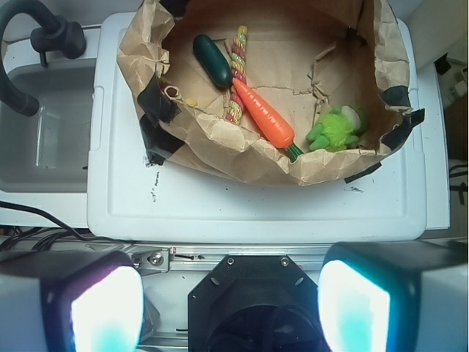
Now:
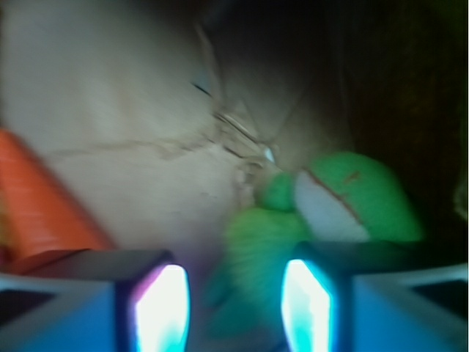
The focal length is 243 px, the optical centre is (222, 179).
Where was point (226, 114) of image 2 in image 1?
[315, 85]
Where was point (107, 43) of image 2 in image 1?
[282, 56]
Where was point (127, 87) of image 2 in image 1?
[285, 71]
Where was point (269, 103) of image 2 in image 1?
[330, 85]
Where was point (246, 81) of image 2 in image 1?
[323, 77]
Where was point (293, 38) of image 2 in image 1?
[342, 66]
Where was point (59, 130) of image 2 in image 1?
[262, 79]
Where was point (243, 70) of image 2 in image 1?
[323, 73]
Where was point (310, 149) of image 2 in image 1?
[341, 102]
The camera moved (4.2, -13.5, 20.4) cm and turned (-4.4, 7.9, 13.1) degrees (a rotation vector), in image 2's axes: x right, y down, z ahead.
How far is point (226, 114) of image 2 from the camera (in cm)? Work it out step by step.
In image 1: (315, 85)
Lens distortion: small
Corrected for the turn = (315, 85) rotated by (4.4, -7.9, -13.1) degrees = (256, 52)
Parallax in y = 52 - 114 = -62 px
Pixels from centre = 52 - 179 = -127 px
Depth = (focal length * move down - pixels from centre * move ahead) / parallax = (243 * (-13.5) - (-127) * 20.4) / (-62) = (-3280.5 - (-2590.8)) / (-62) = -689.7 / (-62) = 11.1 cm
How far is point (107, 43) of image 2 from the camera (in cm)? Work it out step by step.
In image 1: (282, 56)
Lens distortion: too large to triangulate
Estimated depth ~ 9.7 cm
